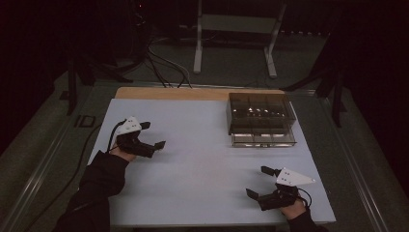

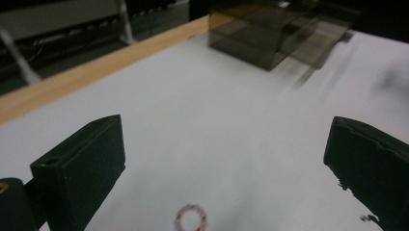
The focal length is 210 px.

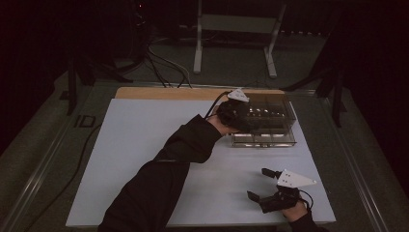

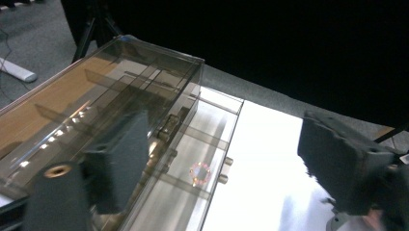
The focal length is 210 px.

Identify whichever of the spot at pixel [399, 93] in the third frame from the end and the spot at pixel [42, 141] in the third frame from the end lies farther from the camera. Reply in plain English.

The farther one is the spot at pixel [399, 93] in the third frame from the end.

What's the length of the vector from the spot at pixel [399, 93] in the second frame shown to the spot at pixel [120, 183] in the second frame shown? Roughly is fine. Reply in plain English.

Straight line: 0.41 m.

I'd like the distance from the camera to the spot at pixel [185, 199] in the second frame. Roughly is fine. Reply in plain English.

Its depth is about 0.19 m.

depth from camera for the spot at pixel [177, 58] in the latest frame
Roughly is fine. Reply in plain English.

Estimated at 0.28 m.

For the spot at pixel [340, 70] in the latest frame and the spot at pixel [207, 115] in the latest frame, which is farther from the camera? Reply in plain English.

The spot at pixel [340, 70] in the latest frame lies farther out.

